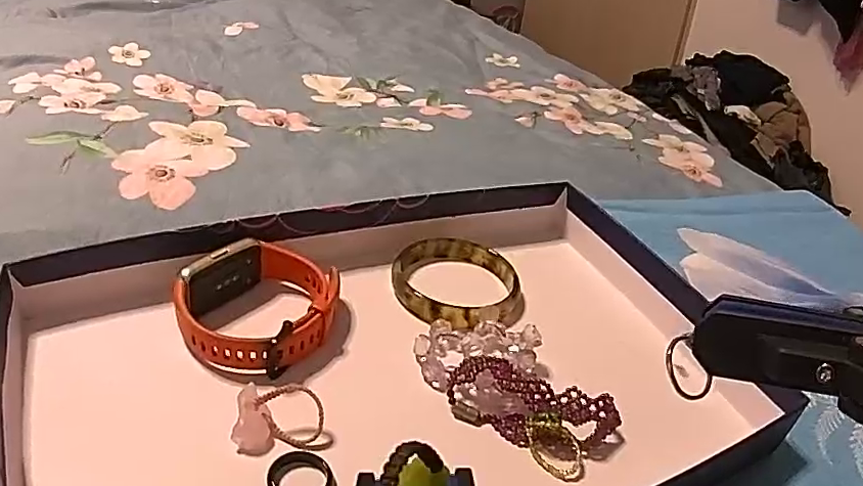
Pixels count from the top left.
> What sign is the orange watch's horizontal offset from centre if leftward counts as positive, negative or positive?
positive
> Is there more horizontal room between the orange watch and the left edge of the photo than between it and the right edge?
no
